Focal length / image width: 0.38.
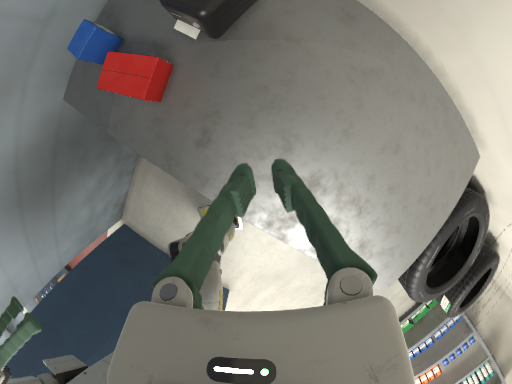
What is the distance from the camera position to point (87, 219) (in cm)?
94.2

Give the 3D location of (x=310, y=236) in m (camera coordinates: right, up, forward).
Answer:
(0.032, -0.026, 0.109)

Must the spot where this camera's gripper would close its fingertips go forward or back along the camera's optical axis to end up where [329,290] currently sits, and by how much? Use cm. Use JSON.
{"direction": "back", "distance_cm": 11.3}

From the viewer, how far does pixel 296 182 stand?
137mm

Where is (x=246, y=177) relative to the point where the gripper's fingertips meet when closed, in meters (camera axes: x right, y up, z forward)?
(-0.015, -0.002, -0.019)

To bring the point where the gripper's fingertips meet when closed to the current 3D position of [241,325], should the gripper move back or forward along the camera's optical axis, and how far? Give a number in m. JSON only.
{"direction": "back", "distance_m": 0.128}

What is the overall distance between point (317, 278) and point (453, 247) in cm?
117.9

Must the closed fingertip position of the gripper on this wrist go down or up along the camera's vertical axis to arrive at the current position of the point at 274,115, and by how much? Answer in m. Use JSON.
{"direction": "up", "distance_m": 0.141}

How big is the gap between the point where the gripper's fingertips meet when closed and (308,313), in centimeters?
13.7

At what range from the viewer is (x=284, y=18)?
0.963 ft

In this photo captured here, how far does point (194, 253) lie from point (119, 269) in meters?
1.53

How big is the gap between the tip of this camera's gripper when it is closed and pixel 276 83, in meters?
0.27

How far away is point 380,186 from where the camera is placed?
40.5cm

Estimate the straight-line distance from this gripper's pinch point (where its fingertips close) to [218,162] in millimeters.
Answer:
255

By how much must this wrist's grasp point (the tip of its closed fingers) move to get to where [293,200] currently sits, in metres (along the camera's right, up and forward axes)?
(0.020, -0.020, -0.037)

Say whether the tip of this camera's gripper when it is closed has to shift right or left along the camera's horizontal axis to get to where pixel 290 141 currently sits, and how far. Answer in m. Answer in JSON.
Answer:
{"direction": "right", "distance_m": 0.064}

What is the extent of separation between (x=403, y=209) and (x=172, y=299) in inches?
22.09

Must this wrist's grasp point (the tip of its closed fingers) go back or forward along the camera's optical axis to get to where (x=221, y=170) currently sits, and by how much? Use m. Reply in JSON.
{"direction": "forward", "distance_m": 0.239}

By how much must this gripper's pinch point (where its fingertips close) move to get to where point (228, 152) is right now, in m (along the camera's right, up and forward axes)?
(-0.065, 0.070, 0.225)

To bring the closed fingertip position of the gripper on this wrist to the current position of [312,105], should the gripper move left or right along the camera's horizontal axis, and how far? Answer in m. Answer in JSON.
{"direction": "right", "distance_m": 0.108}
